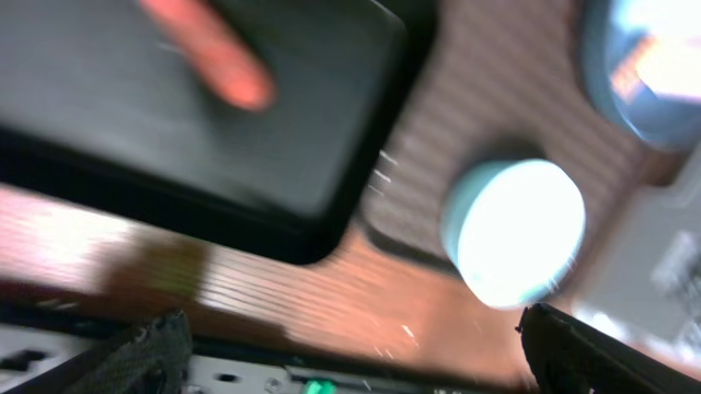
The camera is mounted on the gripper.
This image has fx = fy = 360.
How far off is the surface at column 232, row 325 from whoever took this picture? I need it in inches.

10.6 inches

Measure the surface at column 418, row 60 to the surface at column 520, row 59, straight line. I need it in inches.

3.8 inches

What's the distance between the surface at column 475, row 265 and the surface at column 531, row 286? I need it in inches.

2.0 inches

